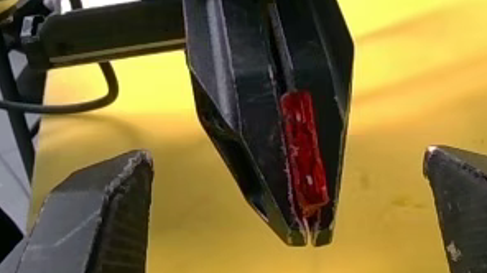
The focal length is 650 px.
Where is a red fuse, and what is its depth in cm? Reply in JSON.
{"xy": [300, 153], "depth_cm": 10.8}
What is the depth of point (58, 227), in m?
0.073
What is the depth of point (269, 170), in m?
0.109
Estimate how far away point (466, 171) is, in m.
0.089
